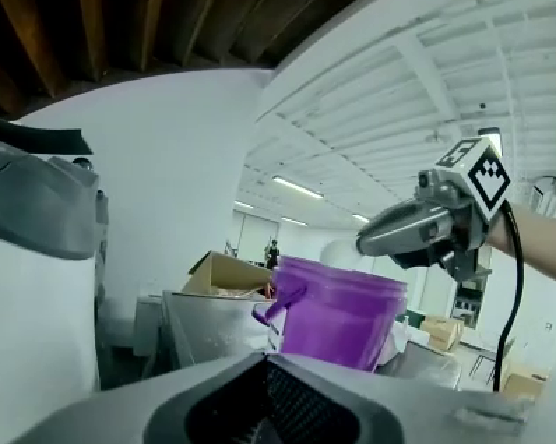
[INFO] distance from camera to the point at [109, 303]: 1108 millimetres
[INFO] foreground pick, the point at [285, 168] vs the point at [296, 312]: the point at [296, 312]
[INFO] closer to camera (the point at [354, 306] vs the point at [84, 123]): the point at [354, 306]
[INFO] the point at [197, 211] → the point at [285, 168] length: 2603 millimetres
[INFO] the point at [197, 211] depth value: 1500 millimetres
